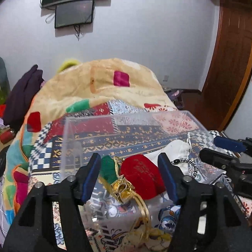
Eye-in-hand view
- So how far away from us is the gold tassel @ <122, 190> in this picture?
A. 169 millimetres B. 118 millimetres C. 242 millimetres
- B
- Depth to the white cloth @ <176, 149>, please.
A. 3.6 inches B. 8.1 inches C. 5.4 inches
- B
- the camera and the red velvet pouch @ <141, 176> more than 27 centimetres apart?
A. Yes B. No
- B
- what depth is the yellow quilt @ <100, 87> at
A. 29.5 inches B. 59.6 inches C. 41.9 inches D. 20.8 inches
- D
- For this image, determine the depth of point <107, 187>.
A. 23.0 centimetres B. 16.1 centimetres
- B
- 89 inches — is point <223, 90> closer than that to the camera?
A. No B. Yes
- B
